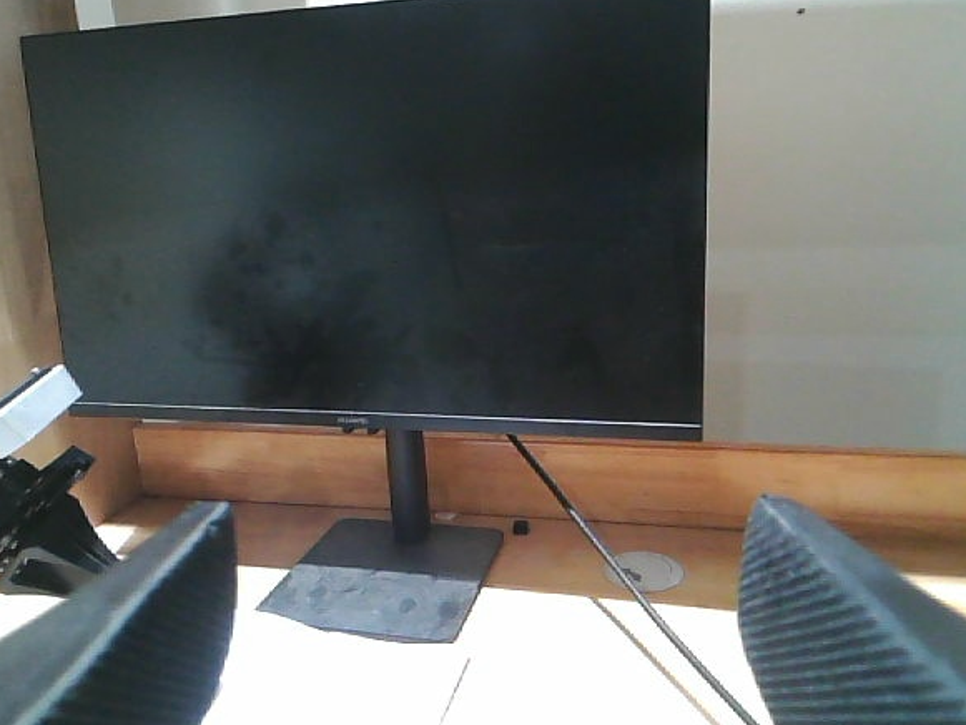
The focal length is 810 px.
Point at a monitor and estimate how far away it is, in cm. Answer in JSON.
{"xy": [411, 215], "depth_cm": 61.6}
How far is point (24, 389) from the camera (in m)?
0.49
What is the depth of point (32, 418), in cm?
48.7
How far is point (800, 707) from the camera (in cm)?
10.2
